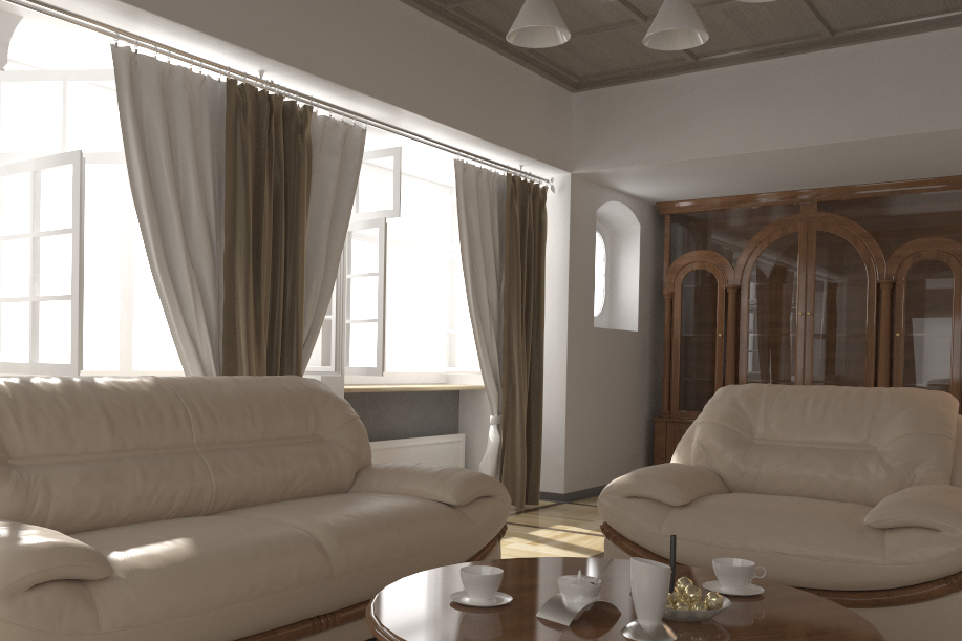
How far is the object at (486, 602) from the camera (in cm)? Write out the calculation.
Edges: (449, 598), (512, 599)
True size ≈ 14.9 cm
Size in pixels = sqrt((512 - 449)^2 + (599 - 598)^2) = 63 px
Focal length ≈ 930 px
Distance from the camera = focal length * true size / size in pixels = 930 * 14.9 / 63 = 220.0 cm
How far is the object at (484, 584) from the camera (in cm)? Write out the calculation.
Edges: (460, 574), (503, 574)
True size ≈ 10.3 cm
Size in pixels = 503 - 460 = 43 px
Distance from the camera = focal length * true size / size in pixels = 930 * 10.3 / 43 = 222.8 cm
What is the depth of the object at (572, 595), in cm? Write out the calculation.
Edges: (537, 617), (600, 578)
True size ≈ 16.7 cm
Size in pixels = sqrt((600 - 537)^2 + (617 - 578)^2) = 74 px
Distance from the camera = focal length * true size / size in pixels = 930 * 16.7 / 74 = 209.9 cm
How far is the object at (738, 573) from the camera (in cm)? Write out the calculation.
Edges: (714, 573), (765, 573)
True size ≈ 13.0 cm
Size in pixels = 765 - 714 = 51 px
Distance from the camera = focal length * true size / size in pixels = 930 * 13.0 / 51 = 237.1 cm
